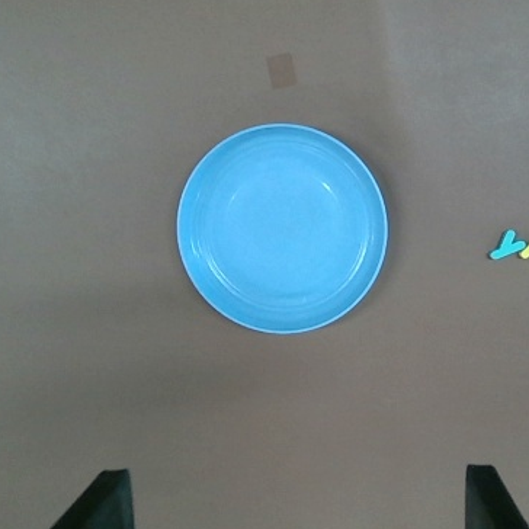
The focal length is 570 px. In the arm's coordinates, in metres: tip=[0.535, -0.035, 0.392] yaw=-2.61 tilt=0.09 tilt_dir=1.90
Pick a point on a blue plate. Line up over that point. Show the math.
Blue plate: at (282, 215)
Spot straight below the gripper: (333, 260)
Gap right in the image ≈ -0.048 m
Gap up in the image ≈ 0.043 m
Image right, in the arm's axes = (cos(yaw), sin(yaw)) = (cos(-2.61), sin(-2.61)) = (-0.862, -0.507)
Image up, in the arm's axes = (-sin(yaw), cos(yaw)) = (0.507, -0.862)
Move = gap right × image right + gap up × image up = -0.048 × (-0.862, -0.507) + 0.043 × (0.507, -0.862) = (0.063, -0.013) m
Goal = tip + move = (0.535, -0.035) + (0.063, -0.013) = (0.598, -0.048) m
Distance to move = √(0.063² + (-0.013)²) = 0.064 m
Lined up before moving (within 0.02 m)? 0.064 ≥ 0.02, so no
